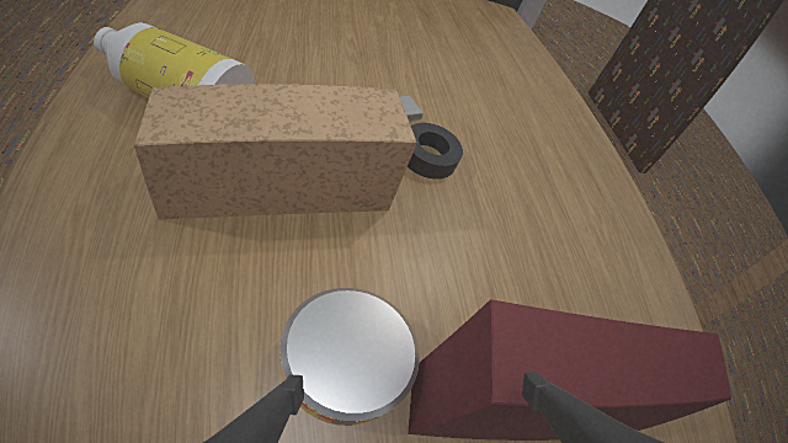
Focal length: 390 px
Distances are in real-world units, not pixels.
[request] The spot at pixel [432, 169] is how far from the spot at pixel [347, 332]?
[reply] 0.187 meters
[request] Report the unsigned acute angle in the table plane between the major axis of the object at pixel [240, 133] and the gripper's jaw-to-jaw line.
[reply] 13°
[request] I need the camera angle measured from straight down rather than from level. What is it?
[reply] 39°
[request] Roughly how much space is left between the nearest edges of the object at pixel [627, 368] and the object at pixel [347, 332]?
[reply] 0.005 meters
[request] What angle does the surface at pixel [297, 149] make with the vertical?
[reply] 0°
